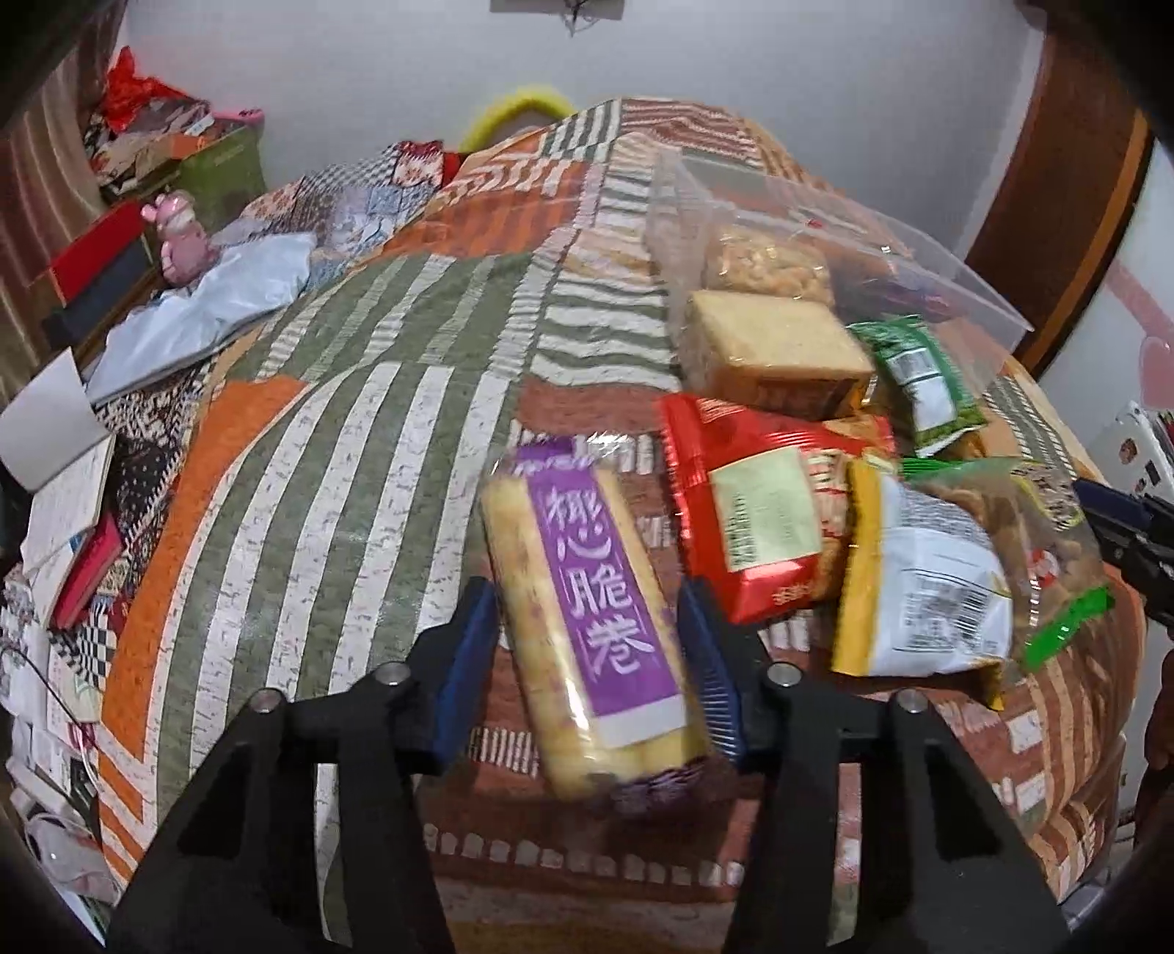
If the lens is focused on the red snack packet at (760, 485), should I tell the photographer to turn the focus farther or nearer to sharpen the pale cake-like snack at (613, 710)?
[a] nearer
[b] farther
a
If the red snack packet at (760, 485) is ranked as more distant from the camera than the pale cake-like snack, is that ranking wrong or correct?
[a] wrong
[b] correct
b
